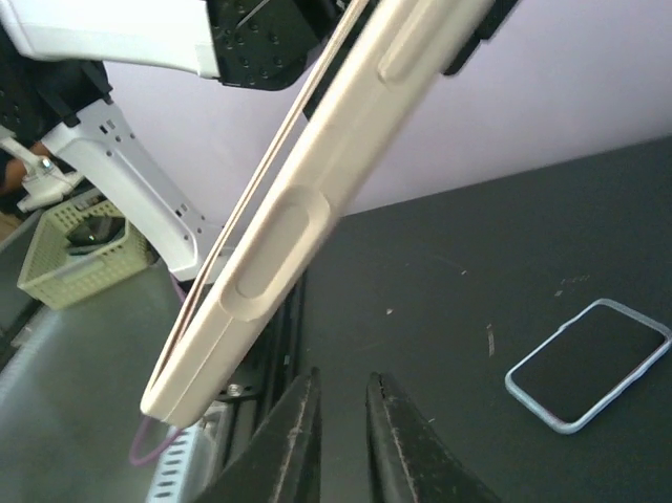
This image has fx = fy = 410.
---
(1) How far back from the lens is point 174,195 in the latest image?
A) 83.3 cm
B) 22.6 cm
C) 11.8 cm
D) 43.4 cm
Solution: D)
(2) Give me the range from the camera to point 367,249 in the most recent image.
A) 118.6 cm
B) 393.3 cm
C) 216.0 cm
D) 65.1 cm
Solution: D)
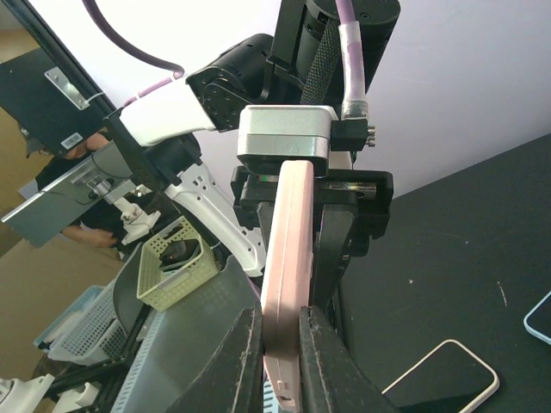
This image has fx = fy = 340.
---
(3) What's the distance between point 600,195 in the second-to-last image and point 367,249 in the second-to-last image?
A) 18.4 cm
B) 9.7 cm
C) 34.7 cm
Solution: C)
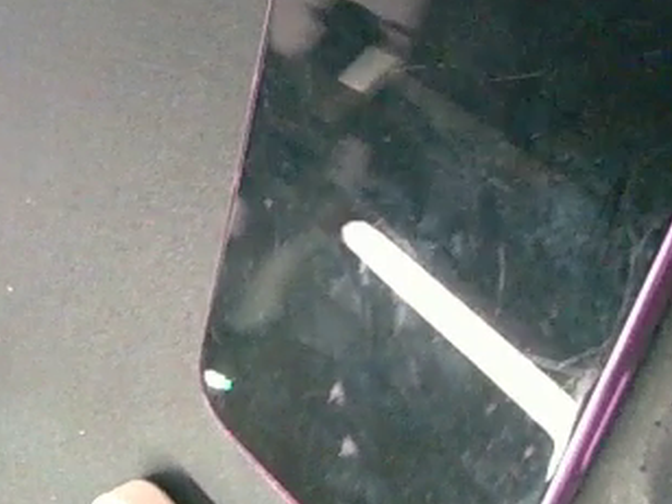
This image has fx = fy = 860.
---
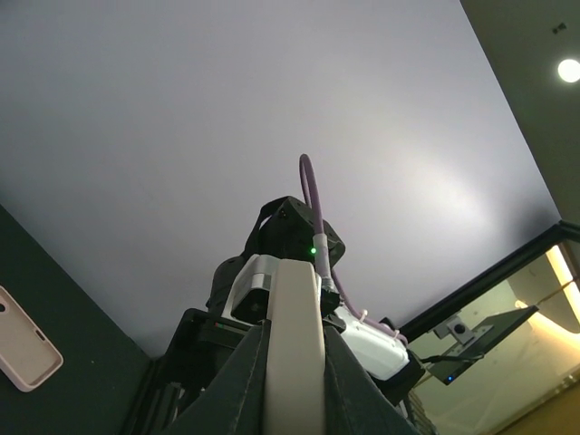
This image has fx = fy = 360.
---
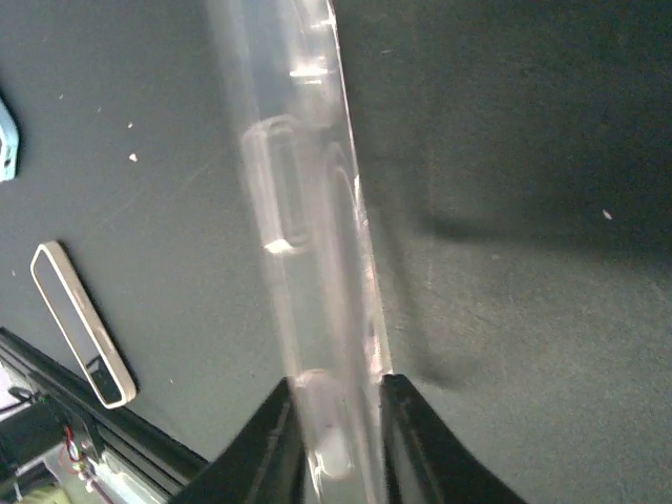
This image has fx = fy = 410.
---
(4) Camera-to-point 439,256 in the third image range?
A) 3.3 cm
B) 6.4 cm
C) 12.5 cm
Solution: C)
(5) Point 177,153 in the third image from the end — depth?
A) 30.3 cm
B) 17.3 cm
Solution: B)
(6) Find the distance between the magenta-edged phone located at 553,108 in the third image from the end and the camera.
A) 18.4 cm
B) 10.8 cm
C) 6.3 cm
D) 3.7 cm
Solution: B)
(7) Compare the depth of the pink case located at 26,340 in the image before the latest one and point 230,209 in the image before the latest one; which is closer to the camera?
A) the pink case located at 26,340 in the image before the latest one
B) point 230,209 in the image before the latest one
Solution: A)
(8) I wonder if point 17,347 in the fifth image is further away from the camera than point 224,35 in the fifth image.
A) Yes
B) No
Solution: A)
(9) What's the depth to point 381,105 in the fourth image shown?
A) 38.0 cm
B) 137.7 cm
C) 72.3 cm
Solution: C)
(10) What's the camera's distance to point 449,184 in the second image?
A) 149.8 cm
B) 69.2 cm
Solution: B)
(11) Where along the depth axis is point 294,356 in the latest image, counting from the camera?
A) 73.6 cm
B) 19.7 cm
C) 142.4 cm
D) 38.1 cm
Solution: B)
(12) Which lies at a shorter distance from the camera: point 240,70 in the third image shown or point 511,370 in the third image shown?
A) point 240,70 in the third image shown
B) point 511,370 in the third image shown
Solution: B)
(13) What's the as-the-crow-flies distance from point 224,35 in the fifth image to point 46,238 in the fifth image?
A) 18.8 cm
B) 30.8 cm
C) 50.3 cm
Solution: B)
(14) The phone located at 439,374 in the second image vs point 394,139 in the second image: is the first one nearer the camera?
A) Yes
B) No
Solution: A)
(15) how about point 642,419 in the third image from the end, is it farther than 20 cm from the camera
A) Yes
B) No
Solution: B)
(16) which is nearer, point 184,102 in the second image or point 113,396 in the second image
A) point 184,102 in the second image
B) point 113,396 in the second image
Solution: A)
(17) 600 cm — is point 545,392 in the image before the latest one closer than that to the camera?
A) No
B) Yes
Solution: B)
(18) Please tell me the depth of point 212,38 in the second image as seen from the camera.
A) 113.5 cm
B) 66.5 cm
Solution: B)
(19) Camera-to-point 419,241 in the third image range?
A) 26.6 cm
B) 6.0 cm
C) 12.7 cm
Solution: C)
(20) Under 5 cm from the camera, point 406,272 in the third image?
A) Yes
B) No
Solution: B)
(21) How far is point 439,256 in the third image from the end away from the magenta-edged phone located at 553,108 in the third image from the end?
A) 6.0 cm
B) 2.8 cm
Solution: B)
